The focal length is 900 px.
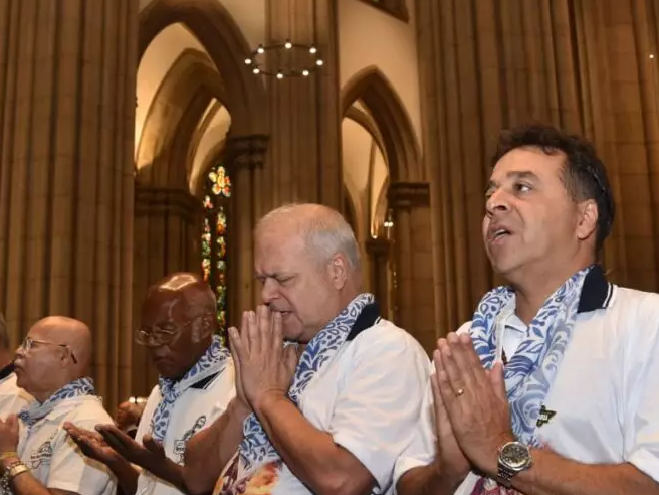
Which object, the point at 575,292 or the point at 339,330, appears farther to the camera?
the point at 339,330

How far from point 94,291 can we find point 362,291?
719 cm

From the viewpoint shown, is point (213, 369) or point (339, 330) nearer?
point (339, 330)

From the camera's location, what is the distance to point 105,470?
267cm

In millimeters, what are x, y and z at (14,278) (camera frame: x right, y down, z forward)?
(-3121, 302, 8739)

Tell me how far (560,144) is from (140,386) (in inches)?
504

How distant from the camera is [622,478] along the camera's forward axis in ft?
4.28

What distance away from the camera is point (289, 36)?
13828mm

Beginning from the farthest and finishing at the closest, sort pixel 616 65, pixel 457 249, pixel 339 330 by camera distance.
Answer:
pixel 616 65 → pixel 457 249 → pixel 339 330

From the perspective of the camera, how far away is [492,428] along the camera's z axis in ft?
4.42

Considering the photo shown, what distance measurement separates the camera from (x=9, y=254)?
8.86 meters

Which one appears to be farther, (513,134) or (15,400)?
(15,400)

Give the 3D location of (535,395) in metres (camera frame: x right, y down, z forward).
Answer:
(0.32, 0.23, 1.43)

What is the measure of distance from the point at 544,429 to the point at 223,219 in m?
18.1

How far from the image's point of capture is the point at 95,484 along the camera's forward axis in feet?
8.65

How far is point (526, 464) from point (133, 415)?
5.35 m

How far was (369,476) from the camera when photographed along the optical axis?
165cm

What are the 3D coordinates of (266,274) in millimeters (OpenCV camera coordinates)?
(-137, 58, 1940)

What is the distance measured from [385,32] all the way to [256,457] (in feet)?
51.0

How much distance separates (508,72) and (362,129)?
1173 cm

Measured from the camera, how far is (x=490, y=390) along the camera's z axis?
4.46 ft

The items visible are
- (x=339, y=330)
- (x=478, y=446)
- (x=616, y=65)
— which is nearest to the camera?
(x=478, y=446)

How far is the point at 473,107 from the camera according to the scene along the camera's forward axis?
28.5ft
